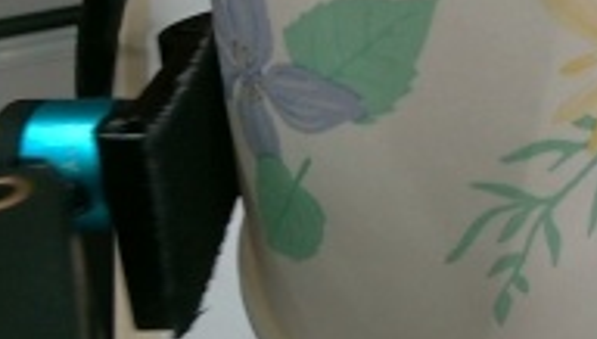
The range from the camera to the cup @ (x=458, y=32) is 0.063 meters.
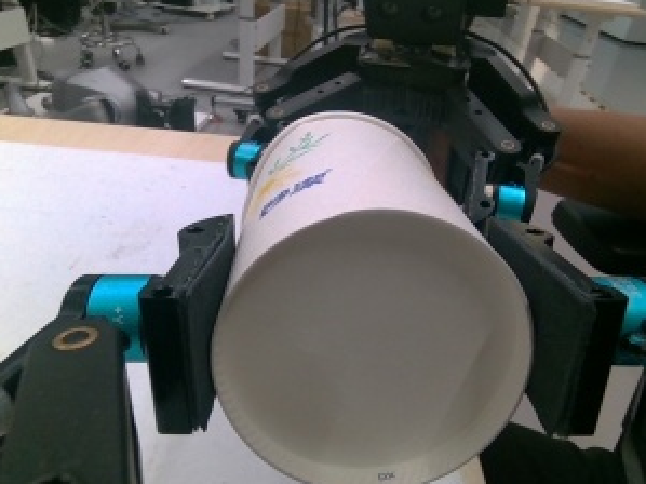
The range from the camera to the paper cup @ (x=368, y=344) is 0.075 meters.
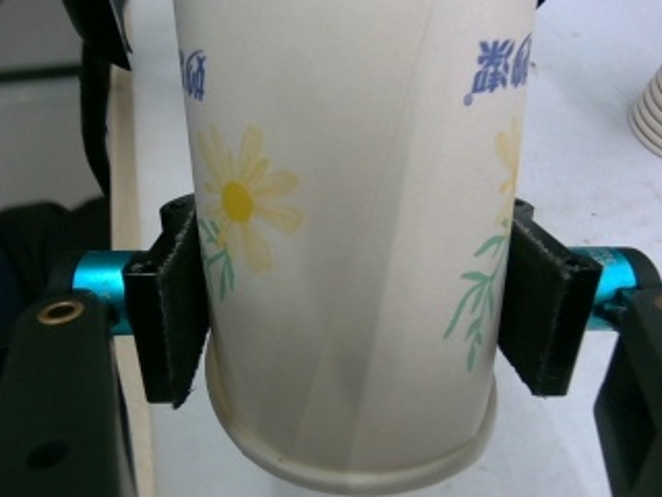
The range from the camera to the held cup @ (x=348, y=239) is 0.069 meters.
